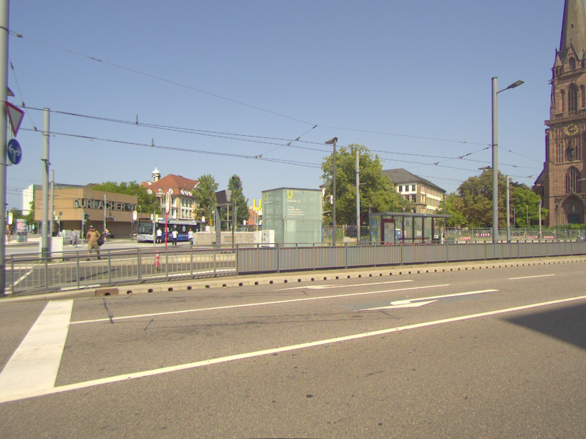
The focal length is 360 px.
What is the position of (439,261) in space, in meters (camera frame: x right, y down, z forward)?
(6.36, 1.77, 15.80)

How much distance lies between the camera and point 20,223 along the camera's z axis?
148 ft

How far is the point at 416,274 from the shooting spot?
12517mm

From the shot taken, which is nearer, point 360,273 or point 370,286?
point 370,286

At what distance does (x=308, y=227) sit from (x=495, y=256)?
1242 cm

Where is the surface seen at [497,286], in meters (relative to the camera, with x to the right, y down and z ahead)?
(5.21, 1.65, 9.29)

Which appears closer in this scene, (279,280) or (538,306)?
(538,306)

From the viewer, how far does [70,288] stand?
8.59 meters

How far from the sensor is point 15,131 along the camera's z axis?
28.3 ft

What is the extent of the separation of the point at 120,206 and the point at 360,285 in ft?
203

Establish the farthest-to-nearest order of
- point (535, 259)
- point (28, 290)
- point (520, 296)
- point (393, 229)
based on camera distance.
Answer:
point (393, 229) > point (535, 259) > point (28, 290) > point (520, 296)

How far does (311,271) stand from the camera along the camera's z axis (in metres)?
12.4

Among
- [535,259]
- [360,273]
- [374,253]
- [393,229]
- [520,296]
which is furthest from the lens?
[393,229]

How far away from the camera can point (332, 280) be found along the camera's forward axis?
1084 centimetres

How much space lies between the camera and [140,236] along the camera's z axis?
1695 inches

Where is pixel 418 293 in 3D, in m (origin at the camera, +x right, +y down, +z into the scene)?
(2.89, 1.65, 8.40)

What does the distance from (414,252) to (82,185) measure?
178 feet

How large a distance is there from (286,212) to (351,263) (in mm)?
11167

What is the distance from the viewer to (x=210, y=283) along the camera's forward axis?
1006 centimetres

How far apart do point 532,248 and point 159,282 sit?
1976 cm

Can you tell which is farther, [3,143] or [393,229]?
[393,229]

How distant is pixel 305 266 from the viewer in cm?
1281

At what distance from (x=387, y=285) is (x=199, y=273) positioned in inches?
215
